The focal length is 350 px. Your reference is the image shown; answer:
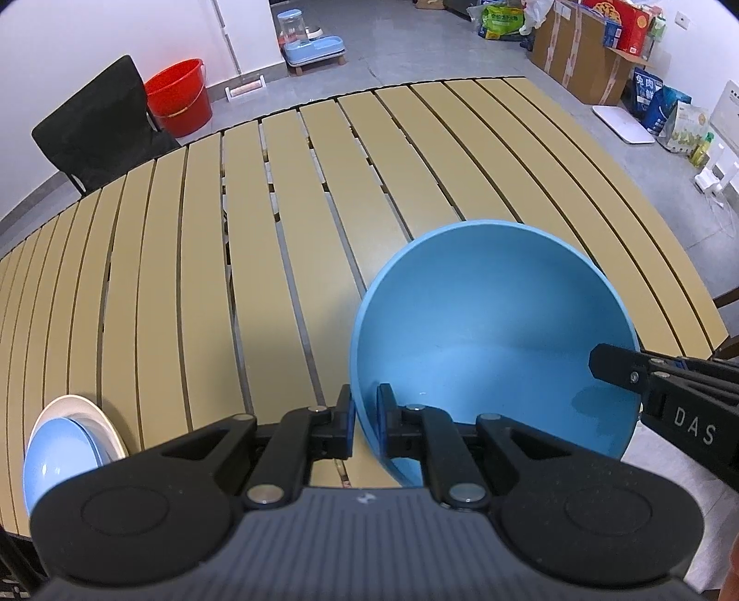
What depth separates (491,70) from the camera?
138.0 cm

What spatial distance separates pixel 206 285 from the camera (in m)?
0.31

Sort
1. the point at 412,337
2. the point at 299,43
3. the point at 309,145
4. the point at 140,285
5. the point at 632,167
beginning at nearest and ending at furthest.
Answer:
the point at 412,337 → the point at 140,285 → the point at 309,145 → the point at 632,167 → the point at 299,43

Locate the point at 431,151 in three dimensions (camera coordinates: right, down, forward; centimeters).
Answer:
(7.3, -18.8, 37.5)

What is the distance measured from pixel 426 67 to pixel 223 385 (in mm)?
1744

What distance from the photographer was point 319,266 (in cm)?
31.4

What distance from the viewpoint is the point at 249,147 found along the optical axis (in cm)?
40.6

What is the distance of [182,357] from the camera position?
0.944 ft

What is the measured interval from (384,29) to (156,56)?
4.674ft

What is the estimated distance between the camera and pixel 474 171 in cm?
35.7

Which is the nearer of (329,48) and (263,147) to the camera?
(263,147)

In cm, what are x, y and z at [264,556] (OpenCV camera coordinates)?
(-1.7, 4.0, 4.4)

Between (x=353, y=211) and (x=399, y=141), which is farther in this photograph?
(x=399, y=141)

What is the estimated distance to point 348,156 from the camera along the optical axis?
38.0 cm

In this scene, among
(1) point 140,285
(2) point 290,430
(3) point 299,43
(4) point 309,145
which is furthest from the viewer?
(3) point 299,43

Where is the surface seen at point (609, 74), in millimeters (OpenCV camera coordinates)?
(1157, -1142, 1065)

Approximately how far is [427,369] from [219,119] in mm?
1608

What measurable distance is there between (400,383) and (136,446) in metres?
0.25

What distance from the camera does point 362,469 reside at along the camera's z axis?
235 mm

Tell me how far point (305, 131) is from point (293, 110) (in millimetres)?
65

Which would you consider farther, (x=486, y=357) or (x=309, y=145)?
(x=309, y=145)

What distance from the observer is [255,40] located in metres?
1.19

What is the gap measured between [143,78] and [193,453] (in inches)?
73.49
